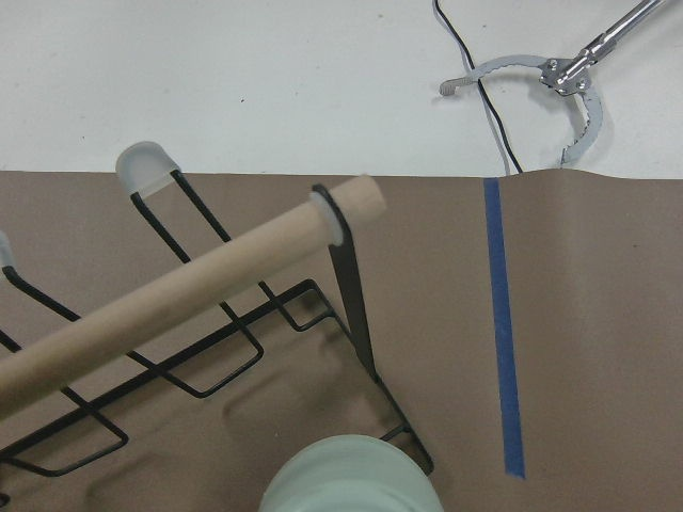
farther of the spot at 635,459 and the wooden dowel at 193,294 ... spot at 635,459
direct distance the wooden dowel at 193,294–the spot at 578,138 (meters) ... 0.468
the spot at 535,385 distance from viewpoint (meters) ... 0.284
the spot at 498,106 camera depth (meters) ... 0.517
